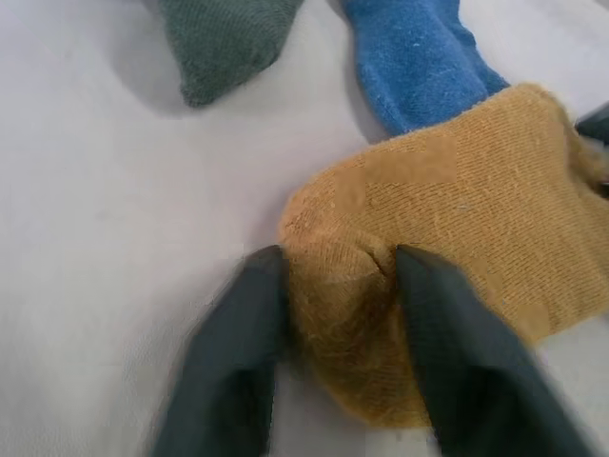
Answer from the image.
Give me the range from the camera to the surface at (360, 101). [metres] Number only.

0.157

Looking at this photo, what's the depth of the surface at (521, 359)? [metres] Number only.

0.060

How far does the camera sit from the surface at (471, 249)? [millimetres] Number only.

105

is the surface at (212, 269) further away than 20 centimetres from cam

no

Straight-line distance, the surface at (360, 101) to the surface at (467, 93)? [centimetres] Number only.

4.4

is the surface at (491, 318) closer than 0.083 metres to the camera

yes

